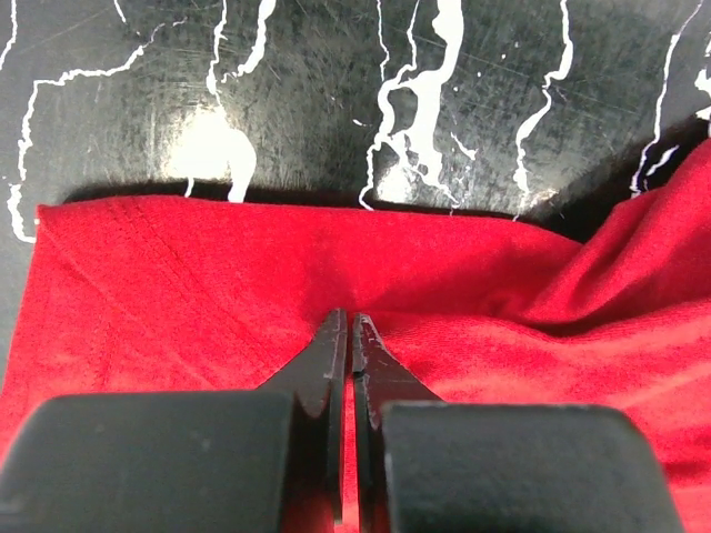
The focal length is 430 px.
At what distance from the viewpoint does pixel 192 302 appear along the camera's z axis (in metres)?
0.139

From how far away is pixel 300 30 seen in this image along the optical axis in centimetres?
12.3

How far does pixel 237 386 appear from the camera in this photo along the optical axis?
0.152 meters

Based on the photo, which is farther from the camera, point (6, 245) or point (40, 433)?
point (6, 245)

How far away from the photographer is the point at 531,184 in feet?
0.478

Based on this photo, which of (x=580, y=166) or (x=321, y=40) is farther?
(x=580, y=166)

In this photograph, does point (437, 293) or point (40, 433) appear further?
point (437, 293)

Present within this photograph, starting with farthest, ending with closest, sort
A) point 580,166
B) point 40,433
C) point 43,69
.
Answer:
point 580,166 > point 43,69 > point 40,433

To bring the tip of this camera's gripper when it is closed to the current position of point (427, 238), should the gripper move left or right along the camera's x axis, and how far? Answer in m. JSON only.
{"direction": "right", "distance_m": 0.025}

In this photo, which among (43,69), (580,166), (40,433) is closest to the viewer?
(40,433)

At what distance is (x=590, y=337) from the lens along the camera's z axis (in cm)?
13.5

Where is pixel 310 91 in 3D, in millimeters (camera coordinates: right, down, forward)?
(-14, -54, 129)

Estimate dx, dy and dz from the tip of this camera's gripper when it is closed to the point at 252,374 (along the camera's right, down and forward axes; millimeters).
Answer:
(-34, 17, 2)

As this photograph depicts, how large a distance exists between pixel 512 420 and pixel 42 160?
152 mm

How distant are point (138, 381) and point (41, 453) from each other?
0.439ft

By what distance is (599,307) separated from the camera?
0.137 m

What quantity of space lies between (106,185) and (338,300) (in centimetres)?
8.2

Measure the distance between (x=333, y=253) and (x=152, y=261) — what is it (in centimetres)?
5.6

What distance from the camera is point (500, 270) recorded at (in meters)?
0.147

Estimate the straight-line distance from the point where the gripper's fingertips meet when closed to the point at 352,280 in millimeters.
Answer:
16

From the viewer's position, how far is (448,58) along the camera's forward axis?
0.128 meters

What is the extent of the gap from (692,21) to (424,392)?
0.140m

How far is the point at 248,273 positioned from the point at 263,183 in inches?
1.15

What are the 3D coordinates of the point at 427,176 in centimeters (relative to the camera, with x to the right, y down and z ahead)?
(2.3, -3.1, 14.2)

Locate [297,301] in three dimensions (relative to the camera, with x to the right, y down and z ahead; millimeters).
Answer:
(-20, 10, 145)

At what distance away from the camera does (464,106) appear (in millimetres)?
134
